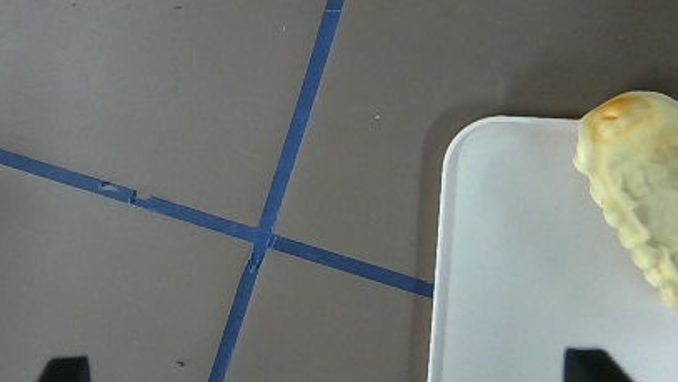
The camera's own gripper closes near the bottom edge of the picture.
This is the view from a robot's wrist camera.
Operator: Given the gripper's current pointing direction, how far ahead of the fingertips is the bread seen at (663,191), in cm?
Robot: 26.3cm
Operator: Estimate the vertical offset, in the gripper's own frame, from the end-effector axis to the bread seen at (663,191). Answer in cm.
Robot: Down by 2.7cm
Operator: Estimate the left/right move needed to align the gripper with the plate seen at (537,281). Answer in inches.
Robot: Right by 6.2in
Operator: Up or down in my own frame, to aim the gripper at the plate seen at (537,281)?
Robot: Down
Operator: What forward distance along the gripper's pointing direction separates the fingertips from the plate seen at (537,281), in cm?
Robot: 32.0cm
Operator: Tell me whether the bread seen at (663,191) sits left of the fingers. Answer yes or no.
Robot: No
